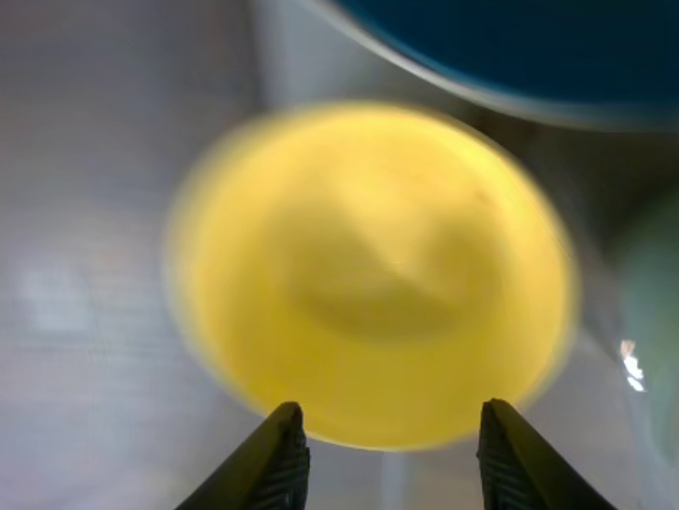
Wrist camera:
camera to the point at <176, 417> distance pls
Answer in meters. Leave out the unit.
0.299
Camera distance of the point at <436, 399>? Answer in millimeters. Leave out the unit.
191
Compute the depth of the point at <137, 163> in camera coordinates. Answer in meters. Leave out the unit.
0.230
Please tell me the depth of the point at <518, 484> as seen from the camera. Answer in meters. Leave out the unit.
0.067
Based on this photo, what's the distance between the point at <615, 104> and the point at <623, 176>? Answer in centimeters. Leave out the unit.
7.9
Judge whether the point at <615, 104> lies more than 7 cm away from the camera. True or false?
true
